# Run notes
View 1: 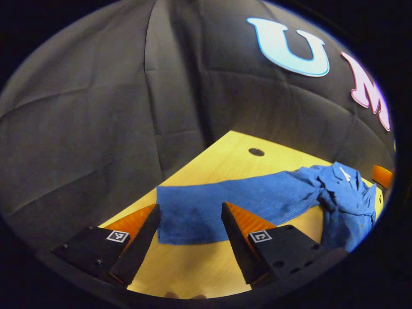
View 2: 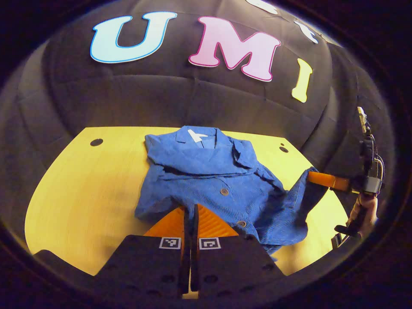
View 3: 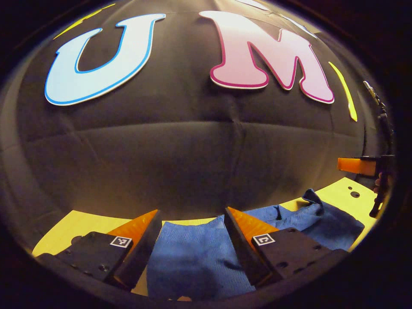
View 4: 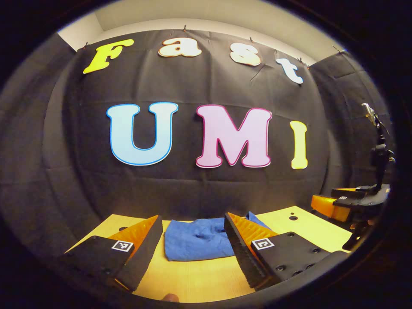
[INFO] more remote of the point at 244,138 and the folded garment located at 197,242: point at 244,138
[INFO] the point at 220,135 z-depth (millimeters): 561
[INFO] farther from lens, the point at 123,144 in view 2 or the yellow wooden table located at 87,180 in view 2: point at 123,144 in view 2
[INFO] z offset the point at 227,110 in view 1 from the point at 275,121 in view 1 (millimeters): 71
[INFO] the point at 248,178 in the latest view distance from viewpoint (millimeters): 594
